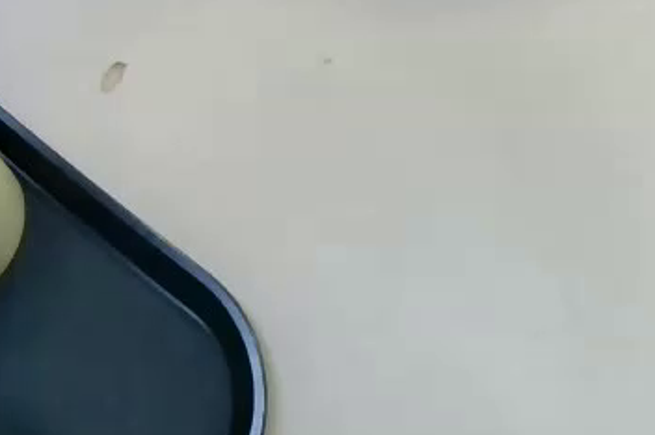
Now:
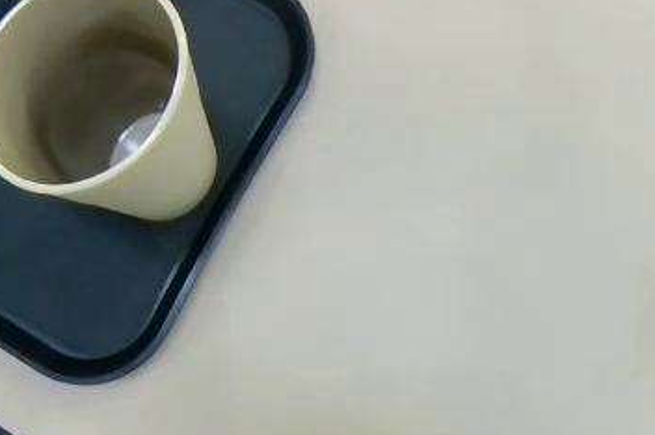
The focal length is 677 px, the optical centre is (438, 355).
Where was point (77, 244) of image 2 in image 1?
out of view
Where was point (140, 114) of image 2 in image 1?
out of view
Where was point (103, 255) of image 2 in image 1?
out of view
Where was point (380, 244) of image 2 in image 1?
out of view
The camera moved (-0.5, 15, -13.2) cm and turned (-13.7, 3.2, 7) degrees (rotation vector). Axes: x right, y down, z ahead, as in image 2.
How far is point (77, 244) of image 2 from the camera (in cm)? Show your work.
Same point in image 1: out of view, so can't triangulate
Estimated depth ≈ 35.2 cm
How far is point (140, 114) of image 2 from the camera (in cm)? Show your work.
Same point in image 1: out of view, so can't triangulate
Estimated depth ≈ 33.9 cm
